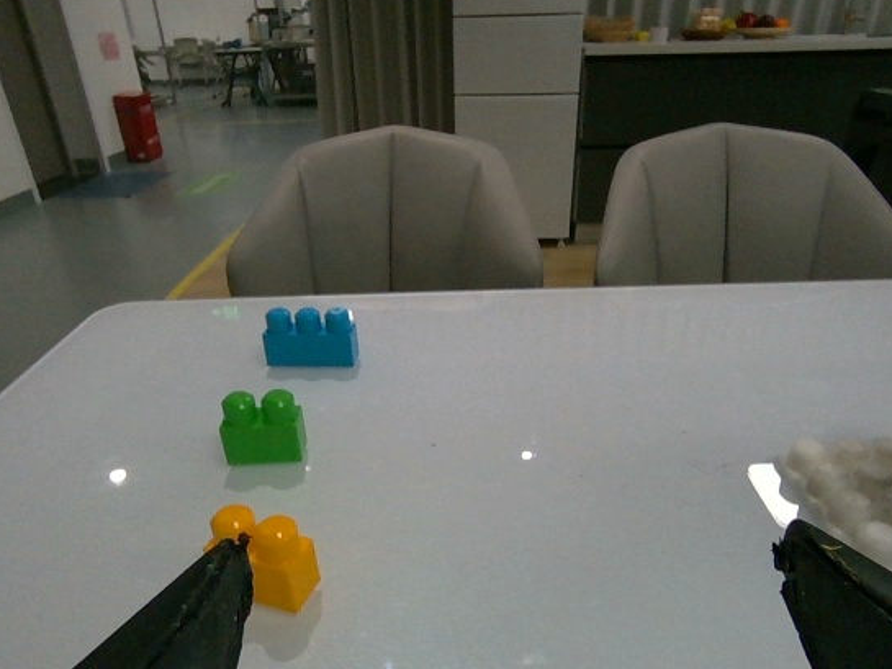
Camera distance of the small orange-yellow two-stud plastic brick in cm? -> 39.7 cm
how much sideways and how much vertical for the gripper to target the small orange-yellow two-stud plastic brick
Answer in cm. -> left by 10.2 cm; down by 21.9 cm
